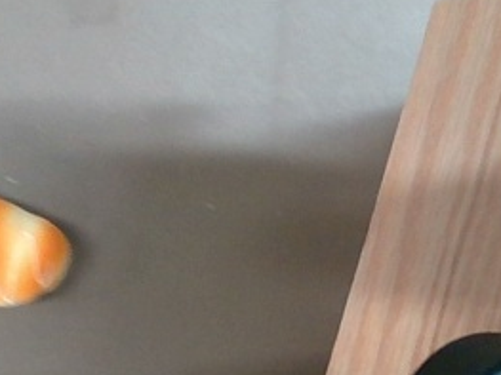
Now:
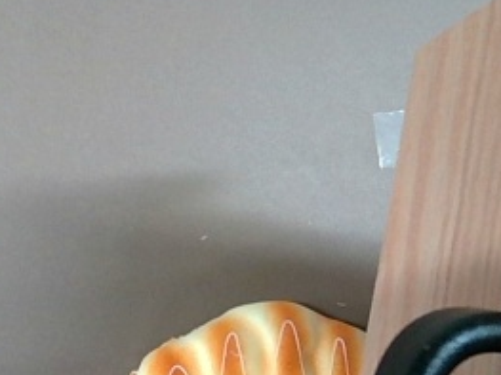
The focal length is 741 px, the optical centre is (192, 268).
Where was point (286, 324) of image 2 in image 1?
out of view
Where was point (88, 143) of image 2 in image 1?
out of view
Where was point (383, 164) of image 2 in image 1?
[69, 17]
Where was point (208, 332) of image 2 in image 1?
out of view
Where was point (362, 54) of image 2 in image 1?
out of view
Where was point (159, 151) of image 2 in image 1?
out of view
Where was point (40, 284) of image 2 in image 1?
out of view
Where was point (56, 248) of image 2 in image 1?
out of view
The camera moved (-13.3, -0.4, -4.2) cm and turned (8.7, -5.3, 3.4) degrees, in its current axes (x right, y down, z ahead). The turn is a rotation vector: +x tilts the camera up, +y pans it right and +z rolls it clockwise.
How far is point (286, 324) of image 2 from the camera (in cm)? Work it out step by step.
Same point in image 1: out of view, so can't triangulate
Depth ~ 35.9 cm
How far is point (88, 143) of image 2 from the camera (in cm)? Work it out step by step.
Same point in image 1: out of view, so can't triangulate
Depth ~ 37.6 cm
